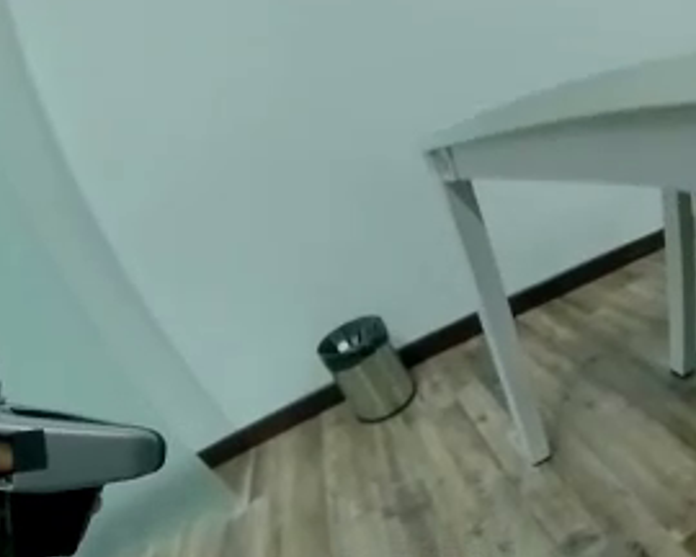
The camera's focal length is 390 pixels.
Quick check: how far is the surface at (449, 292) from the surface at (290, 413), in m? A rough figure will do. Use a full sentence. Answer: As the crow flies, the surface at (449, 292) to the surface at (290, 413) is 0.8 meters.
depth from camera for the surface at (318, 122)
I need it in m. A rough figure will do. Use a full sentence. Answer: The surface at (318, 122) sits 1.3 meters from the camera.
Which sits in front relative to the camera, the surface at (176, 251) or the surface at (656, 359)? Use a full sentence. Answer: Comparing how far the surface at (176, 251) and the surface at (656, 359) are from the camera, the nearer is the surface at (656, 359).
